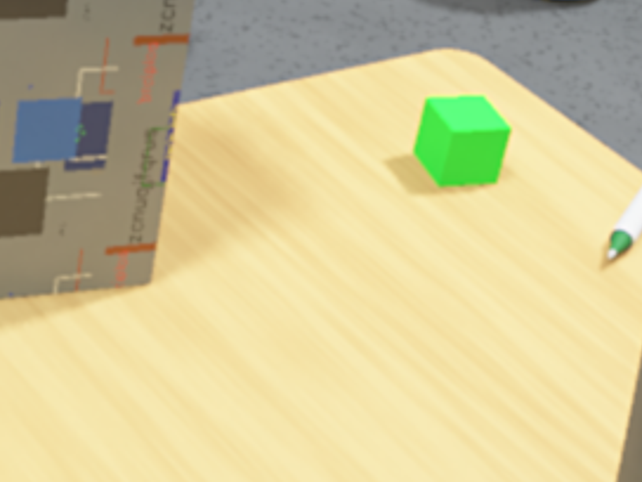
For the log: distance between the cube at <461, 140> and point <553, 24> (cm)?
19cm
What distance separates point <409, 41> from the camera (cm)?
91cm
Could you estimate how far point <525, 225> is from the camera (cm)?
79cm
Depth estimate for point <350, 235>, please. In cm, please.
76cm
